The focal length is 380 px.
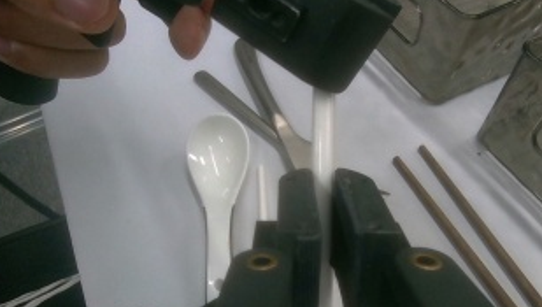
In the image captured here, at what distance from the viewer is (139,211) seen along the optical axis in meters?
0.249

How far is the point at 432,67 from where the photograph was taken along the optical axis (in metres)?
0.264

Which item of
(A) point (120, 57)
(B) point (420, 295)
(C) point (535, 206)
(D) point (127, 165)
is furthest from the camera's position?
(A) point (120, 57)

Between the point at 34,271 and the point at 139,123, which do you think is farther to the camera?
the point at 34,271

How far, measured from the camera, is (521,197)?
23.2 centimetres

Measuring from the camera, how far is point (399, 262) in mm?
67

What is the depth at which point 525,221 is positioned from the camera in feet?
0.728

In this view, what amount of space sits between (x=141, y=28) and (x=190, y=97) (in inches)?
4.23

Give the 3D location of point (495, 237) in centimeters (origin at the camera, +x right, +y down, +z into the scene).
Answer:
(13.2, 4.9, 21.4)

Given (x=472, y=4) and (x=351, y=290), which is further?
(x=472, y=4)

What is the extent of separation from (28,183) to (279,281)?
1308mm

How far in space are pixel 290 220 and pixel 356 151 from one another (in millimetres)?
195

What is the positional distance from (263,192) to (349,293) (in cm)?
17.5

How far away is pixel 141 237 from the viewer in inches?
9.38

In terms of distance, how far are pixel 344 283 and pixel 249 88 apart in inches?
9.61

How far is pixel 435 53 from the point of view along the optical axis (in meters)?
0.256

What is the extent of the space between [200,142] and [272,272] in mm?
201

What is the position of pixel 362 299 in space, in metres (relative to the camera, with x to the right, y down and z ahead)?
(0.018, 0.029, 0.074)

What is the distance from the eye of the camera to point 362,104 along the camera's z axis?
0.951 feet

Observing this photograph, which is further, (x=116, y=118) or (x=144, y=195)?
(x=116, y=118)

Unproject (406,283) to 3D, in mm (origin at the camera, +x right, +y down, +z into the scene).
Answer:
(23, 22, 62)

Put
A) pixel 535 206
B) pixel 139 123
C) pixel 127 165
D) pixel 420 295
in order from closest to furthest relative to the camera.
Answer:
pixel 420 295 → pixel 535 206 → pixel 127 165 → pixel 139 123

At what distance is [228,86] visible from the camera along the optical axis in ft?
1.024
